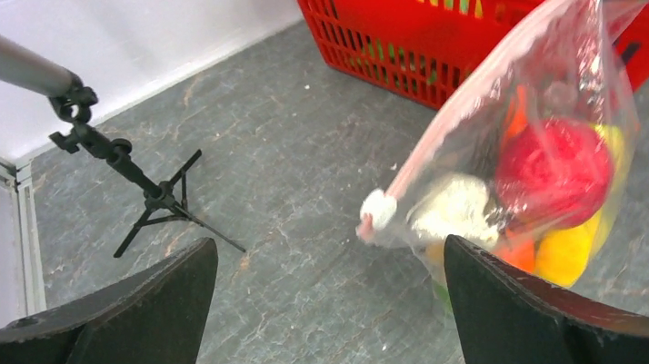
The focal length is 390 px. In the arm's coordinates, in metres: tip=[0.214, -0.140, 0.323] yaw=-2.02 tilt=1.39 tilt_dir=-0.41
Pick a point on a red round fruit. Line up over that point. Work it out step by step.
Red round fruit: pixel (554, 168)
Spot straight below the gripper: (384, 353)
Offset right in the picture ≈ 0.115 m
Offset up in the picture ≈ 0.062 m
Picture right, in the arm's axes = (cos(yaw), sin(yaw)) = (cos(-2.02), sin(-2.02)) = (-0.434, -0.901)
Picture up, in the arm's axes = (-sin(yaw), cos(yaw)) = (0.901, -0.434)
Move = offset right × picture right + offset up × picture up = 0.115 × (-0.434, -0.901) + 0.062 × (0.901, -0.434) = (0.006, -0.131) m
Goal = tip + move = (0.214, -0.140) + (0.006, -0.131) = (0.220, -0.271) m
Length of the move = √(0.006² + (-0.131)²) = 0.131 m
Lined up to begin with (within 0.02 m)? 0.131 ≥ 0.02, so no
